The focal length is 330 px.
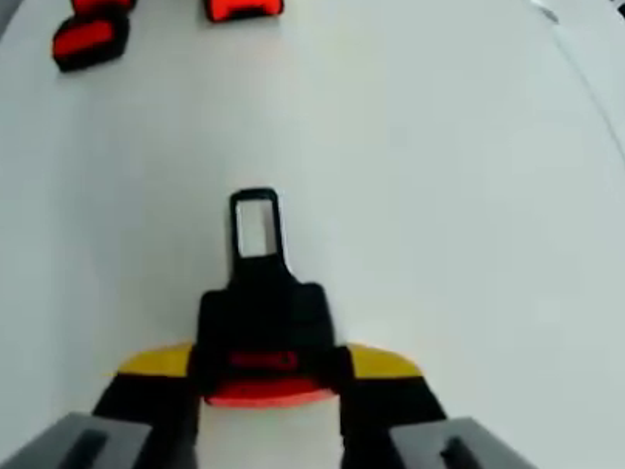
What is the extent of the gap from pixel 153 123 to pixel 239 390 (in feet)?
0.444

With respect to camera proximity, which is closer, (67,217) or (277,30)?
(67,217)

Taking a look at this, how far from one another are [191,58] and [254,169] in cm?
8.8

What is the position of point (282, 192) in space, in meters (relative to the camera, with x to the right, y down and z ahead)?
(-0.013, -0.019, 0.146)

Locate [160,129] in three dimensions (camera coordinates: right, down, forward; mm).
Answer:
(-77, -54, 149)

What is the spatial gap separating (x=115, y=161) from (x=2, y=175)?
0.292 ft

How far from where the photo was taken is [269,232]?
137 mm

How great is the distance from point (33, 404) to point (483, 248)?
0.241 meters

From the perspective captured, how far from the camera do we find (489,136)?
0.172 meters

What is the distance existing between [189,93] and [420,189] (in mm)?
131

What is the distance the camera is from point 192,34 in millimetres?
170

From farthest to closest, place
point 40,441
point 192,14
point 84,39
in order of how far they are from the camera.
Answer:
point 192,14, point 84,39, point 40,441

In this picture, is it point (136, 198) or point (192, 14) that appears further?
point (192, 14)

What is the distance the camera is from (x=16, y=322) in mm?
111

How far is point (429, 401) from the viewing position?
2.92 inches

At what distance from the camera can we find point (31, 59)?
155 millimetres

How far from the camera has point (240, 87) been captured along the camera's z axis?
0.527ft

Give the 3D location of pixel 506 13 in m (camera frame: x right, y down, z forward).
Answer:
(0.207, -0.209, 0.227)

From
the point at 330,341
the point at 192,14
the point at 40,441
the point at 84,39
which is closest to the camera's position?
the point at 40,441

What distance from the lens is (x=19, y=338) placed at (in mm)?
109

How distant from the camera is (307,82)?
0.166 m

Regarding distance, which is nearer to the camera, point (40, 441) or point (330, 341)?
point (40, 441)

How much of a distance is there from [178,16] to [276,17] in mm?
69
